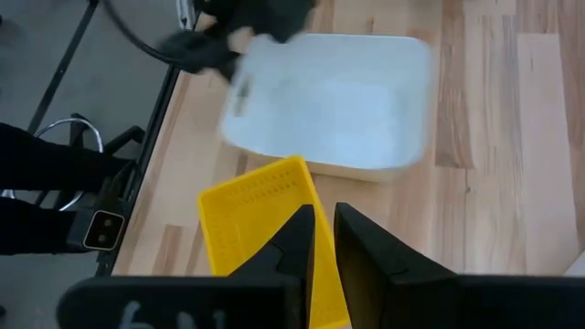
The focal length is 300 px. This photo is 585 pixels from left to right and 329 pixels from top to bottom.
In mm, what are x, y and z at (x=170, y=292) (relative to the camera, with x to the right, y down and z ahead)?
(-15, 15, 35)

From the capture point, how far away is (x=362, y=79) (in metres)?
0.40

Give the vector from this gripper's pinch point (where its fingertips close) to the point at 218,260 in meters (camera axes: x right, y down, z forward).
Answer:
(-0.085, 0.073, 0.174)

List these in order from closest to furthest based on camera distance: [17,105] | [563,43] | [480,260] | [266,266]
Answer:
[266,266] → [480,260] → [563,43] → [17,105]

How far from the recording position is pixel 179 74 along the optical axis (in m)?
0.47

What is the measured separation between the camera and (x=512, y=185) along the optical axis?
1.041ft

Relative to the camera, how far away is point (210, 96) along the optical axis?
17.41 inches

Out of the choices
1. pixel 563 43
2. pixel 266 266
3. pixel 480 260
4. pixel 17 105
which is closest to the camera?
pixel 266 266

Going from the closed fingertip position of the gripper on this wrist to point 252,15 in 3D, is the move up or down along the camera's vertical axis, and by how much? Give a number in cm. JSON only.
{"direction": "up", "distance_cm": 16.6}

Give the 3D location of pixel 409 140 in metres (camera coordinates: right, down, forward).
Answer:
(0.138, -0.031, 0.358)

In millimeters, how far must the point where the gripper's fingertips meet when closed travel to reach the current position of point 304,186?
194

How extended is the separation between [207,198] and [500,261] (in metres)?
0.30

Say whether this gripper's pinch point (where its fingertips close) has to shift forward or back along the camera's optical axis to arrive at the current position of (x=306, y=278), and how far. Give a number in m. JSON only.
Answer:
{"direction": "back", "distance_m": 0.045}

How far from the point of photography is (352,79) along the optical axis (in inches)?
15.84

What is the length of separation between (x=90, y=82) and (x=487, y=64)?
2.01m

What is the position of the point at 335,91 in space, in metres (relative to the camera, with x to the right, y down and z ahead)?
(0.055, -0.101, 0.403)

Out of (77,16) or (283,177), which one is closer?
(283,177)

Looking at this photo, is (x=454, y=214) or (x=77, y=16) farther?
(x=77, y=16)

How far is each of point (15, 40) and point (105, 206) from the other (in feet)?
8.23

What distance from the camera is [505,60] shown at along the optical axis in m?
0.37

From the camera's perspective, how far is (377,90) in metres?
0.39

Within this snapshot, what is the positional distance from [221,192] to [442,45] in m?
0.34

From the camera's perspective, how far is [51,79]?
1.80 m

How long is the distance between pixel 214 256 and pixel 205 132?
20.0cm

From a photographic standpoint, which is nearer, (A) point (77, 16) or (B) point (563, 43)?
(B) point (563, 43)

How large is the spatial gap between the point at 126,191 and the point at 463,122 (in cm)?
44.2

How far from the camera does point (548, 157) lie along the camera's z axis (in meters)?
0.32
